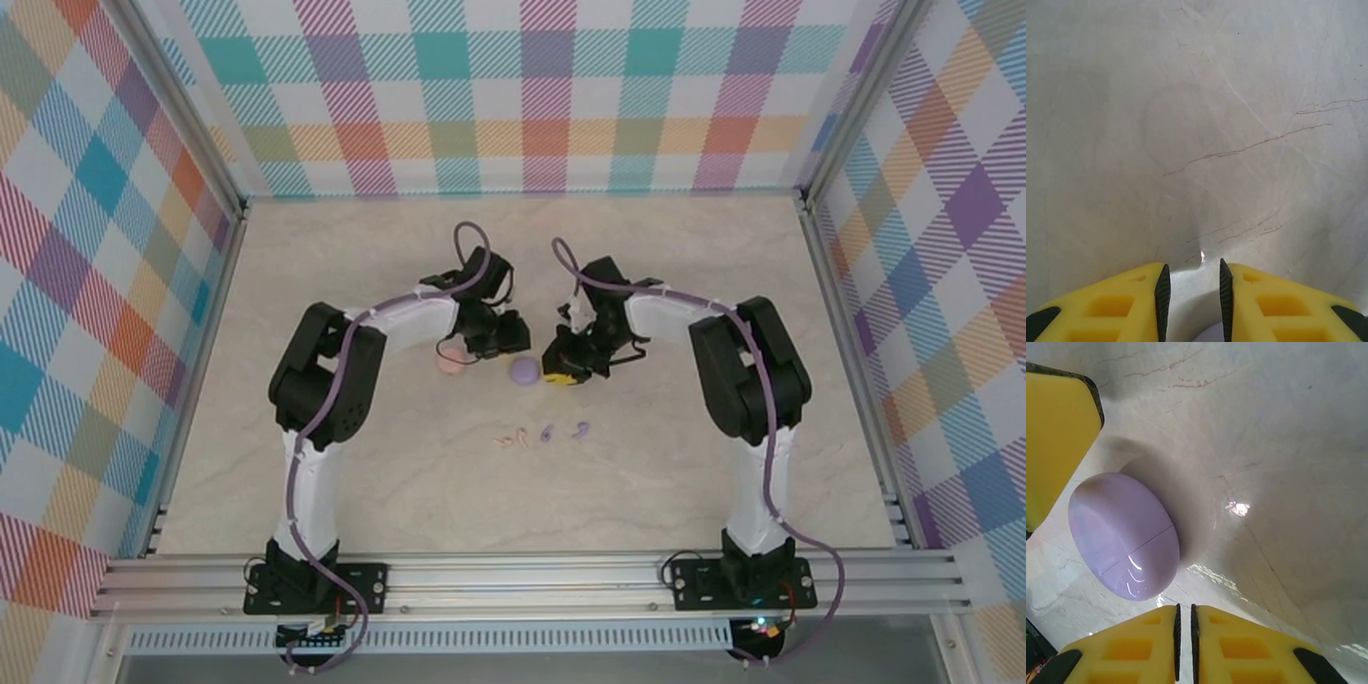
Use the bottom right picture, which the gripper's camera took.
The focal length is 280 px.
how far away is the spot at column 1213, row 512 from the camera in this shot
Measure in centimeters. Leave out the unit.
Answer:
8.4
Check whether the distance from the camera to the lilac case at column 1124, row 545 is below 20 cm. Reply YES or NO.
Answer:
YES
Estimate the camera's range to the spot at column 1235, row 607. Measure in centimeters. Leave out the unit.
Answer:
9.7
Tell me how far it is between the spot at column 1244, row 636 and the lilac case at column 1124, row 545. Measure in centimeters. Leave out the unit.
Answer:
4.3
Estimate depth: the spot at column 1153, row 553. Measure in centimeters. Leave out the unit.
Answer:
8.7
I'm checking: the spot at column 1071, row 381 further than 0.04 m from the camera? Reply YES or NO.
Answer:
YES
